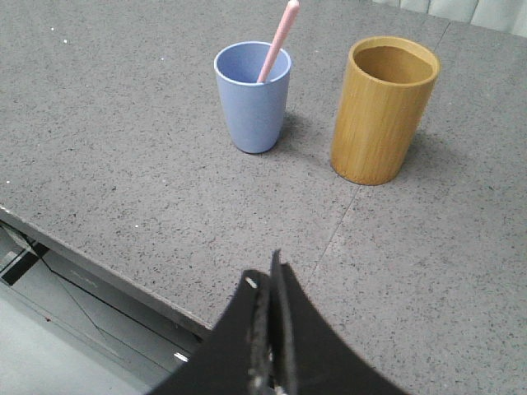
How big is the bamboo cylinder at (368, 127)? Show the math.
Real size ≈ 14.8 cm
Opposite edges: (348, 179), (403, 38)
Size in the image = √((403 − 348)² + (179 − 38)²) = 151 px
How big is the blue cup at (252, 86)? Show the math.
Real size ≈ 12.0 cm
Opposite edges: (252, 41), (252, 152)
Size in the image = 152 − 41 = 111 px
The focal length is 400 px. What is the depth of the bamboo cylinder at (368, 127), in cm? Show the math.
Distance from the camera = focal length × real size ÷ size in the image = 400 × 14.8 ÷ 151 = 39.2 cm
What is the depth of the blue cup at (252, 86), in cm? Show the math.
Distance from the camera = focal length × real size ÷ size in the image = 400 × 12.0 ÷ 111 = 43.2 cm
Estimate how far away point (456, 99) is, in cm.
54.4
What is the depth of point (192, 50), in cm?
62.7
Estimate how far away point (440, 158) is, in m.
0.47
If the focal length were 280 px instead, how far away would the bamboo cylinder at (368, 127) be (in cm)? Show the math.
Distance from the camera = focal length × real size ÷ size in the image = 280 × 14.8 ÷ 151 = 27.4 cm
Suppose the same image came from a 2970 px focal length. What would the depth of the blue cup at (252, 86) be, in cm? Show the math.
Distance from the camera = focal length × real size ÷ size in the image = 2970 × 12.0 ÷ 111 = 321.1 cm
